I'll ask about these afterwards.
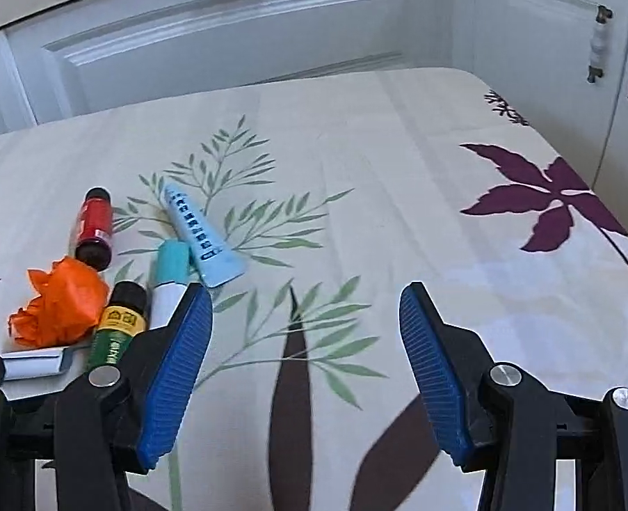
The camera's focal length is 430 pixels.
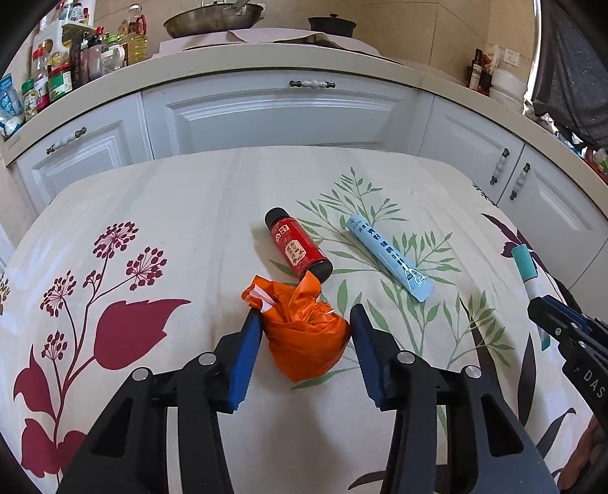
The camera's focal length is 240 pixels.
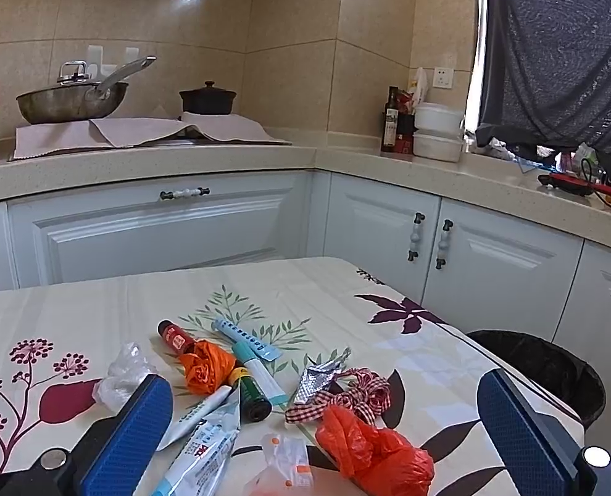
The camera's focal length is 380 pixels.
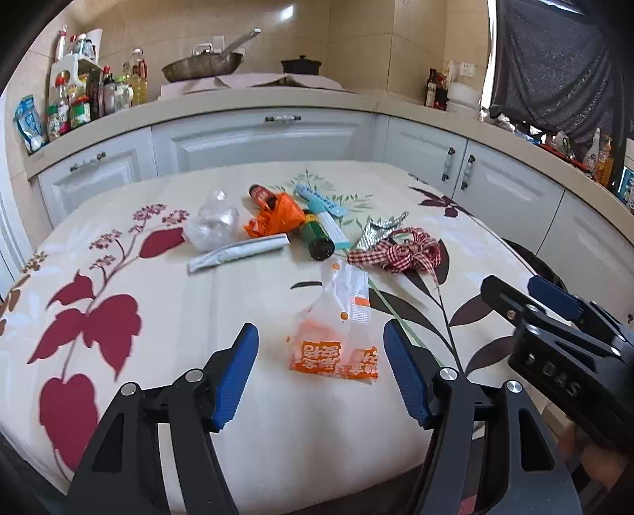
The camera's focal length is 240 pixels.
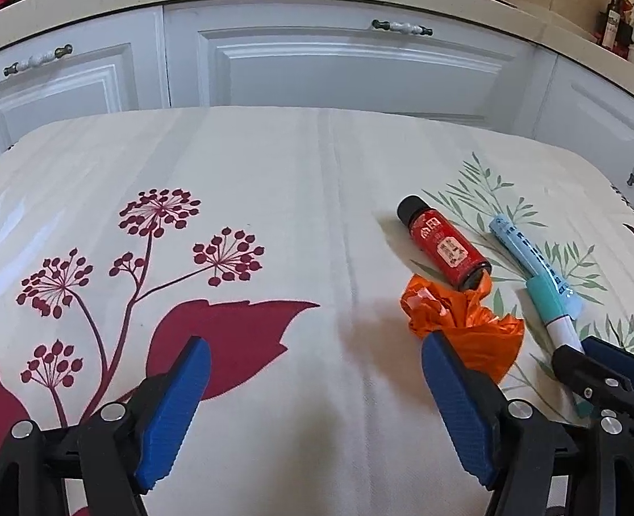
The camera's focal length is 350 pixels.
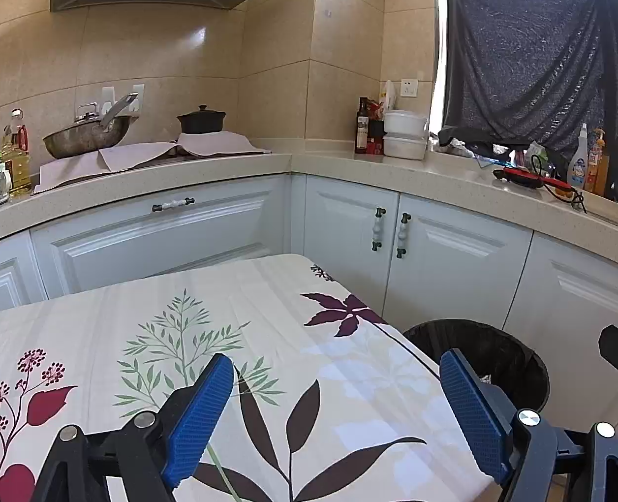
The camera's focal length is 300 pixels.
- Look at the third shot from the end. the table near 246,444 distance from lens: 9.7cm
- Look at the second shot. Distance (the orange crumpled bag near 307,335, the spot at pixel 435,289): 12.0cm
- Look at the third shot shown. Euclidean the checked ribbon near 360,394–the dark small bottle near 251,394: 9.3cm
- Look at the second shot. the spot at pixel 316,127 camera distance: 57.2cm
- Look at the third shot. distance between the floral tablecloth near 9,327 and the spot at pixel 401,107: 126.6cm
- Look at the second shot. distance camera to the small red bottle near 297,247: 15.3cm
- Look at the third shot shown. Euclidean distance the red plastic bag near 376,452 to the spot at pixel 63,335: 36.6cm
